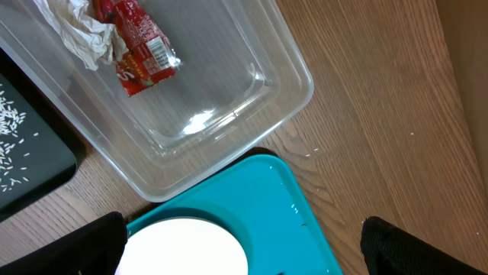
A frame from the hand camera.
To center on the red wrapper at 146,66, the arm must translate left.
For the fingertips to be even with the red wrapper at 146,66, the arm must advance 20 centimetres.
